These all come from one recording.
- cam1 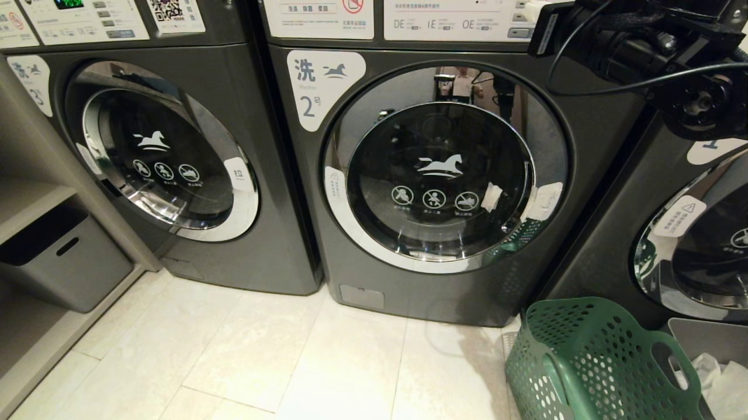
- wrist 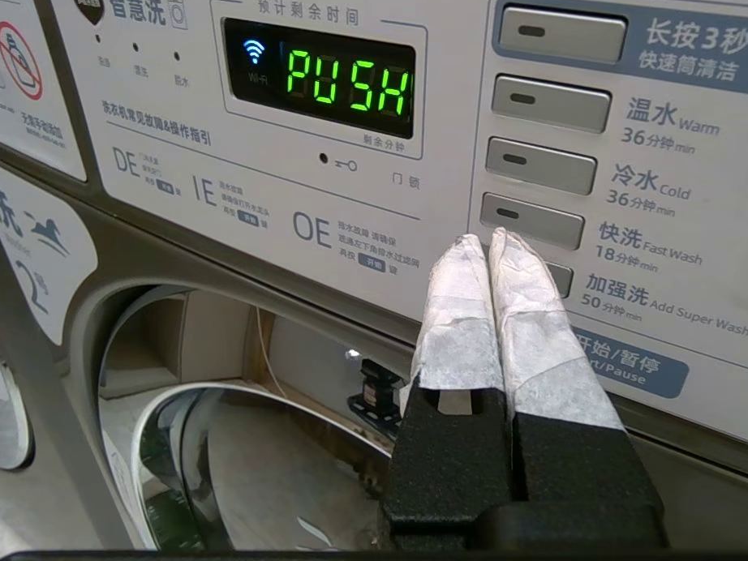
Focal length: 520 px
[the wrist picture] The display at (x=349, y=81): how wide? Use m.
Roughly 0.027 meters.
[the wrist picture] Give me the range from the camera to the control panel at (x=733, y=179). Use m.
Roughly 0.126 meters.
